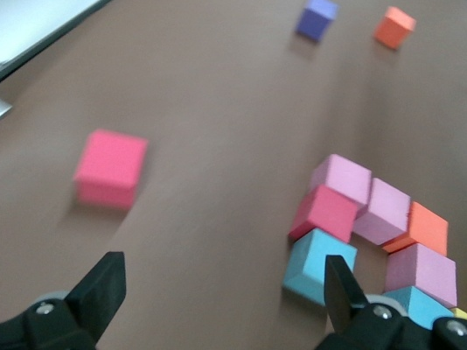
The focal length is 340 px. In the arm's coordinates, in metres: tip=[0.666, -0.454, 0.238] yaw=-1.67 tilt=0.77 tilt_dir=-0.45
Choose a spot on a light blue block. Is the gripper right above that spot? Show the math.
Light blue block: pixel (303, 279)
Going straight down, the gripper lands at: (166, 333)
Gap right in the image ≈ 0.145 m
Gap up in the image ≈ 0.055 m
Image right, in the arm's axes = (cos(yaw), sin(yaw)) = (cos(-1.67), sin(-1.67)) = (-0.099, -0.995)
Image up, in the arm's axes = (-sin(yaw), cos(yaw)) = (0.995, -0.099)
Move = gap right · image right + gap up · image up = 0.145 · (-0.099, -0.995) + 0.055 · (0.995, -0.099) = (0.040, -0.150) m
New position = tip + move = (0.666, -0.454) + (0.040, -0.150) = (0.706, -0.604) m
Length of the move = √(0.040² + (-0.150)²) = 0.155 m
Lined up (within 0.02 m)? 0.155 ≥ 0.02, so no
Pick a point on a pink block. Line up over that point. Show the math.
Pink block: pixel (109, 166)
Going straight down, the gripper lands at: (166, 333)
Gap right in the image ≈ -0.087 m
Gap up in the image ≈ 0.150 m
Image right, in the arm's axes = (cos(yaw), sin(yaw)) = (cos(-1.67), sin(-1.67)) = (-0.099, -0.995)
Image up, in the arm's axes = (-sin(yaw), cos(yaw)) = (0.995, -0.099)
Move = gap right · image right + gap up · image up = -0.087 · (-0.099, -0.995) + 0.150 · (0.995, -0.099) = (0.158, 0.072) m
New position = tip + move = (0.666, -0.454) + (0.158, 0.072) = (0.824, -0.382) m
Length of the move = √(0.158² + 0.072²) = 0.174 m
Lined up before moving (within 0.02 m)? 0.174 ≥ 0.02, so no
